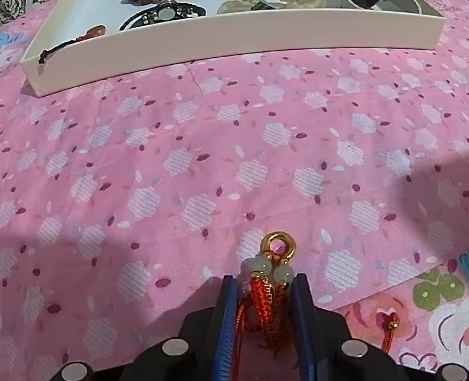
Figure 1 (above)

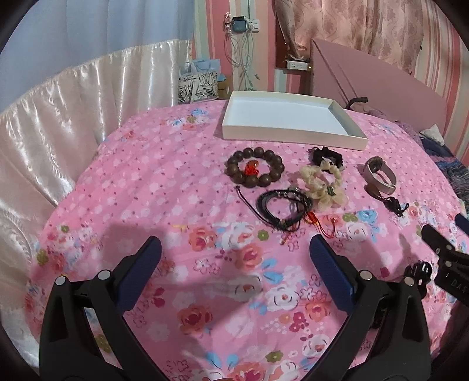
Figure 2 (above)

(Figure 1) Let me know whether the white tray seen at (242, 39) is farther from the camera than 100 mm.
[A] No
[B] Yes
B

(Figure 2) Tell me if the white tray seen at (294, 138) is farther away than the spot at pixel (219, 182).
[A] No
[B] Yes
B

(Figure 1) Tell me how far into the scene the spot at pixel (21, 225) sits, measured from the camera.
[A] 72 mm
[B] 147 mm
B

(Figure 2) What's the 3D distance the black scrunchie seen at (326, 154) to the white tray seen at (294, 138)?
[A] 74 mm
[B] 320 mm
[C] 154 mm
A

